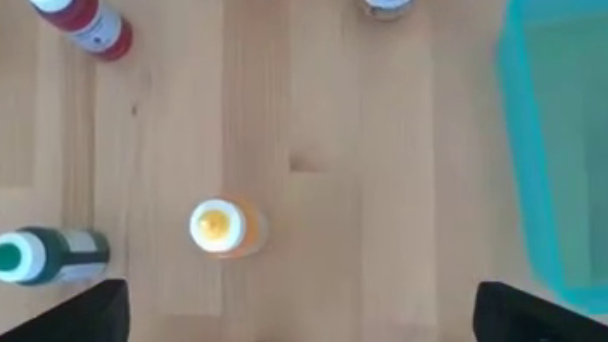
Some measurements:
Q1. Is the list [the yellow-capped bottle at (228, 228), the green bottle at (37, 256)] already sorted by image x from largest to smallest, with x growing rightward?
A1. Yes

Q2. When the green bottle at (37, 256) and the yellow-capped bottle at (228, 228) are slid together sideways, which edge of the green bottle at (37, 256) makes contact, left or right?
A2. Right

